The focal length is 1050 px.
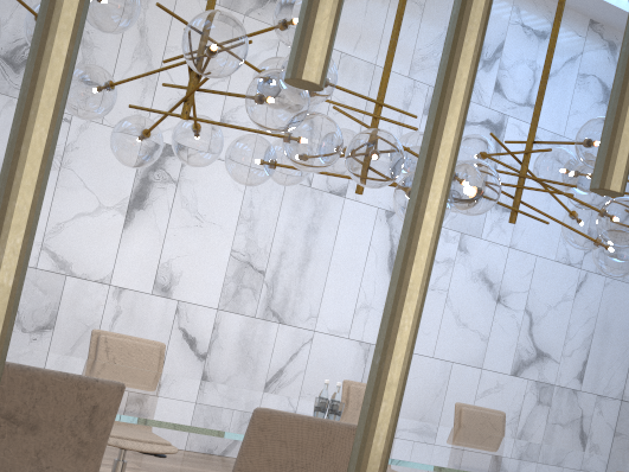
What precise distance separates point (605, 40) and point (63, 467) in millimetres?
9033

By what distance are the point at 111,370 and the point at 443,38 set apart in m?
5.69

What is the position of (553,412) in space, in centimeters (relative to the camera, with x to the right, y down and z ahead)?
(251, 185, 1104)

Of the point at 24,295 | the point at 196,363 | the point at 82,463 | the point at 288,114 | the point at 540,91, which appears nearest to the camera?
the point at 82,463

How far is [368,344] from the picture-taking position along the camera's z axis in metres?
9.85

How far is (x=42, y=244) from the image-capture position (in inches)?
326

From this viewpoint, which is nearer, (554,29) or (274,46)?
(554,29)

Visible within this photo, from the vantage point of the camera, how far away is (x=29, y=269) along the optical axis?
27.0ft

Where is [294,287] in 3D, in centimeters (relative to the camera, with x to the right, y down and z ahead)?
(-18, 46, 942)

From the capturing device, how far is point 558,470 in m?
5.85

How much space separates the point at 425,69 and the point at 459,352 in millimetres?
2766

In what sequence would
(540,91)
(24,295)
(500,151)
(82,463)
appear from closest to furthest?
(82,463), (540,91), (24,295), (500,151)

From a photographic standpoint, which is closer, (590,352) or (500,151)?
(500,151)

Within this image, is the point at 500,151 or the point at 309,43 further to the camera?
the point at 500,151

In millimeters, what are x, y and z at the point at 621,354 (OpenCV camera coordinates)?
(3332, 1285, 11473)

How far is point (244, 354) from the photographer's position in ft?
30.2

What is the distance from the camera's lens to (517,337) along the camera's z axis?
10.7m

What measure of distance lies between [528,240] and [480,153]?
15.2 feet

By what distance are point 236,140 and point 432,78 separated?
477 cm

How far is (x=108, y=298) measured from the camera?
8.56 metres

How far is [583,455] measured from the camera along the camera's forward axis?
7461 millimetres

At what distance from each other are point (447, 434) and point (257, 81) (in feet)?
9.71

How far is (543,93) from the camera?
20.2 ft
